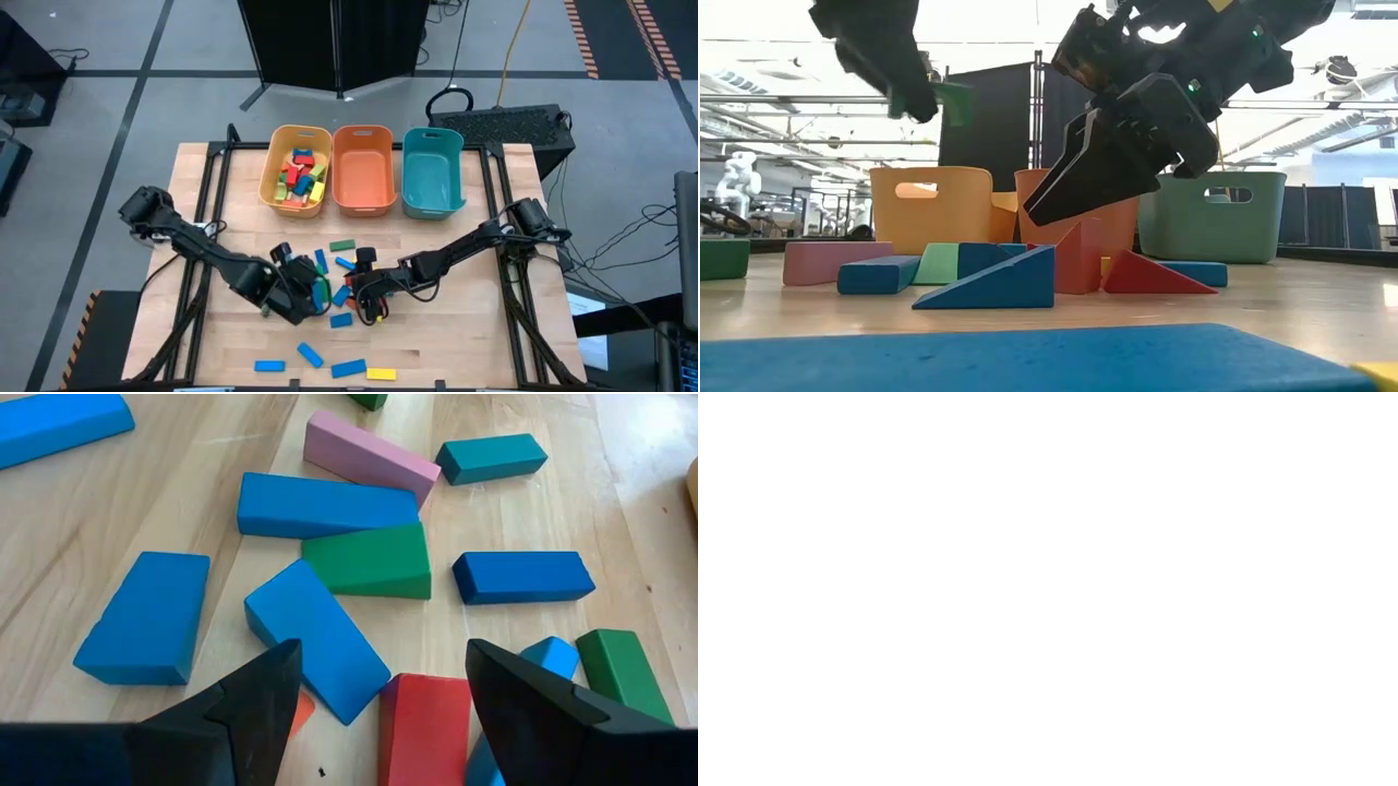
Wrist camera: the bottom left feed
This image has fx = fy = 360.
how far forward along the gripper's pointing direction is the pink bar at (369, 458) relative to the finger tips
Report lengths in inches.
4.0
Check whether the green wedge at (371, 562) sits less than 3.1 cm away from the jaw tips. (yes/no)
no
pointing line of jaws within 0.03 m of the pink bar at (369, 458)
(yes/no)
no
